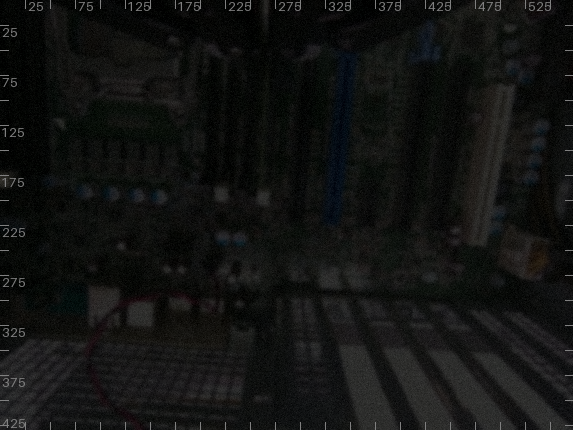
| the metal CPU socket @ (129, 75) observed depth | 182 mm |
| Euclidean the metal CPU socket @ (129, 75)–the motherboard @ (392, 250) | 174 mm |
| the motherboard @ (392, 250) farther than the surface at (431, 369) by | 65 mm |
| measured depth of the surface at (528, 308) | 204 mm |
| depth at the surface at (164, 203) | 202 mm |
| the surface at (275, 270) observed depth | 210 mm |
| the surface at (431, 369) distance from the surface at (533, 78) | 158 mm |
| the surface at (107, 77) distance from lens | 182 mm |
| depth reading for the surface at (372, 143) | 196 mm |
